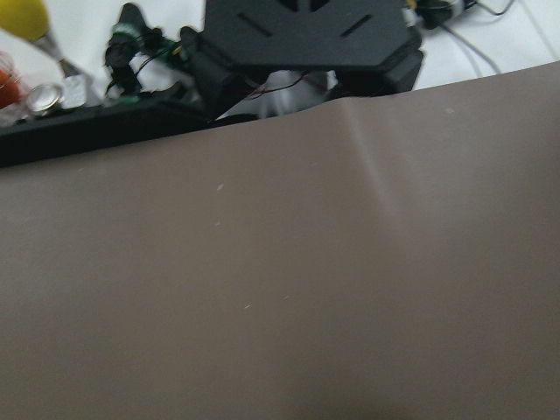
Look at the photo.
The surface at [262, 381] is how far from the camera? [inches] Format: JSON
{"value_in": 14.4}
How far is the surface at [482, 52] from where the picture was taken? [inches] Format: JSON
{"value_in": 23.7}
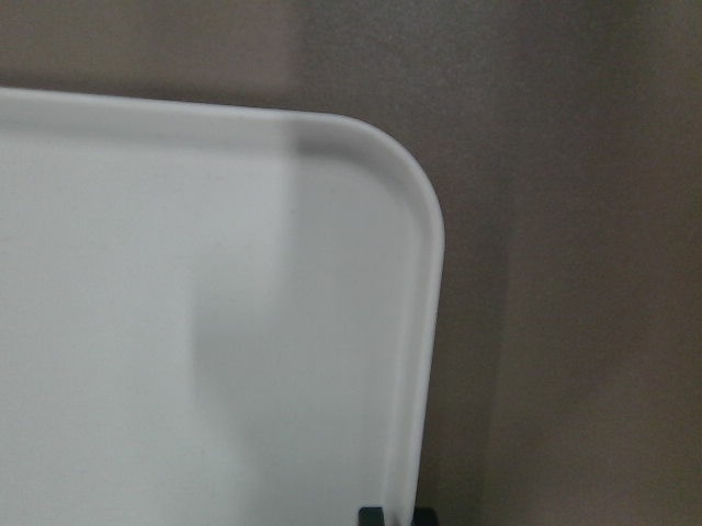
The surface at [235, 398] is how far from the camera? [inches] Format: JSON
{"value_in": 6.1}
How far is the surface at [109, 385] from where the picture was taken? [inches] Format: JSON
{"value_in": 6.2}
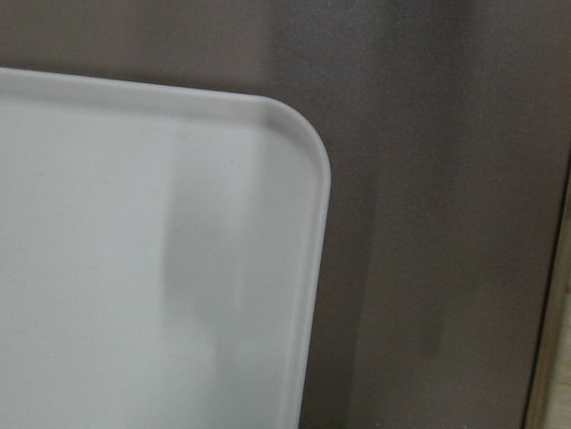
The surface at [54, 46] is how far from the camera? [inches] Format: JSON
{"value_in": 7.6}
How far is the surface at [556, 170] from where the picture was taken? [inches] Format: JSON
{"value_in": 6.7}
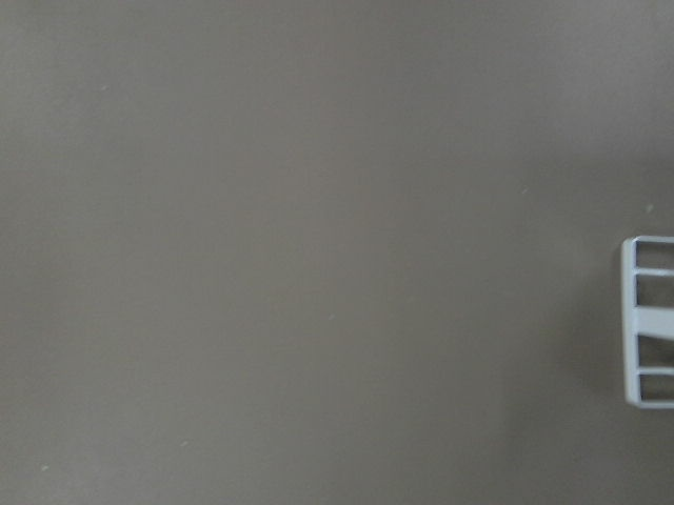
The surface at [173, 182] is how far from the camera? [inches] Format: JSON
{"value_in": 15.4}
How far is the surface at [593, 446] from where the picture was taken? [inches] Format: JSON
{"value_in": 15.0}
